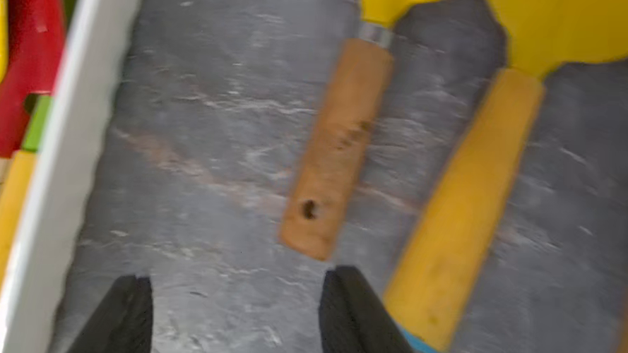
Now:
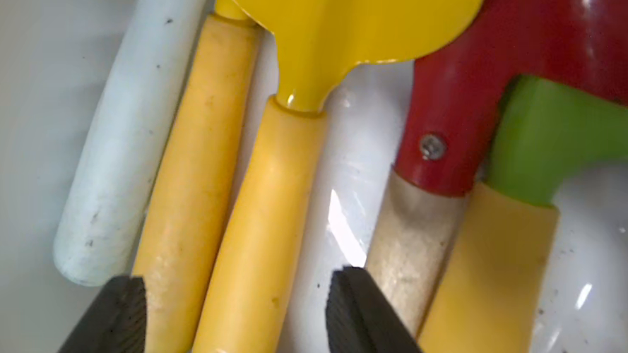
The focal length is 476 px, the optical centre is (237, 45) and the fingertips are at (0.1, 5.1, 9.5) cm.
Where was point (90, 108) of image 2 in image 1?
out of view
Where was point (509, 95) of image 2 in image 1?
[32, 104]
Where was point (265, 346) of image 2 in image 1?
out of view
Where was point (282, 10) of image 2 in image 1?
out of view
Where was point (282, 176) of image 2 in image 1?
out of view
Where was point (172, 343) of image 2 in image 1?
out of view
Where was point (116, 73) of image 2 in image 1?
out of view
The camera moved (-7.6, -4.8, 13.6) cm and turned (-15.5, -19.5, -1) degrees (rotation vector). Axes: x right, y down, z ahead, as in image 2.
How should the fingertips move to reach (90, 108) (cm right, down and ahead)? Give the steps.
Match in image 1: out of view, so can't triangulate
Depth ≈ 14.7 cm
Right of the camera ≈ -4.5 cm
Down from the camera ≈ 1.8 cm
From the fingertips = (right, down, depth) − fingertips = (-4.5, 1.8, 14.7) − (0.1, 5.1, 9.5) = (-4.6, -3.3, 5.2) cm
Between the fingers? no
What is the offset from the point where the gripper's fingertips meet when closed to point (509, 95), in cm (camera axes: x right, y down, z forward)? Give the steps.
Match in image 1: (32, 104)
Lens distortion: small
With the camera's turn undone = (32, 104) rotated by (15.5, 19.5, 1) degrees = (206, -28)
Disparity in x = 206 − 509 = -303 px
Pixels from centre = 206 − 237 = -31 px
Depth = (focal length × move right − pixels from centre × move ahead) / disparity = (476 × (-7.6) − (-31) × 13.6) / (-303) = (-3617.6 − (-421.6)) / (-303) = -3196 / (-303) = 10.5 cm
Right of the camera = (x − centre x) × depth / focal length = (509 − 237) × 10.5 / 476 = 6.0 cm
Down from the camera = (y − centre y) × depth / focal length = (95 − 45) × 10.5 / 476 = 1.1 cm
From the fingertips = (right, down, depth) − fingertips = (6.0, 1.1, 10.5) − (0.1, 5.1, 9.5) = (5.9, -4.0, 1.0) cm
Between the fingers? no
